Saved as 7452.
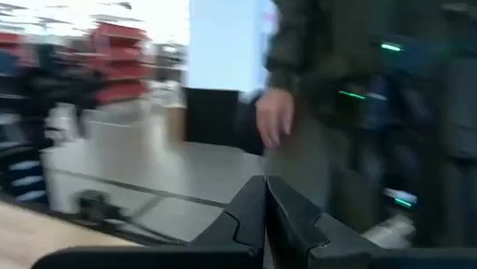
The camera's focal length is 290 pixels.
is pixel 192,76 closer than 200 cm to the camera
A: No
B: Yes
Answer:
A
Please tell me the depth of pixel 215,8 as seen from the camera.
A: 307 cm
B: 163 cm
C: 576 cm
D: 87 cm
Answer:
A
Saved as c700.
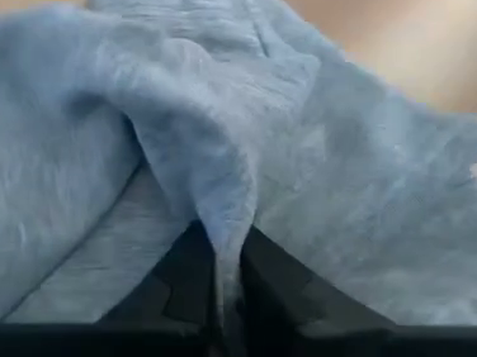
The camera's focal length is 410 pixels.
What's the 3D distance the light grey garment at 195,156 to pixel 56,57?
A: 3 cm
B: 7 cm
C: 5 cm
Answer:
C
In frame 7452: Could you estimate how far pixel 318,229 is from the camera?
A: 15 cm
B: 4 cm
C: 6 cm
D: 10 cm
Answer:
C
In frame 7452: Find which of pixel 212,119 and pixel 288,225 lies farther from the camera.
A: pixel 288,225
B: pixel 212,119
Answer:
B
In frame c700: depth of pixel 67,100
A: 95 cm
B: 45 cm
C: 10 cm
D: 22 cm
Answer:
C
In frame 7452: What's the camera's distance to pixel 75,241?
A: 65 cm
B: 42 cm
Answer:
B
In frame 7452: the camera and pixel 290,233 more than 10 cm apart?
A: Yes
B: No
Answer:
B
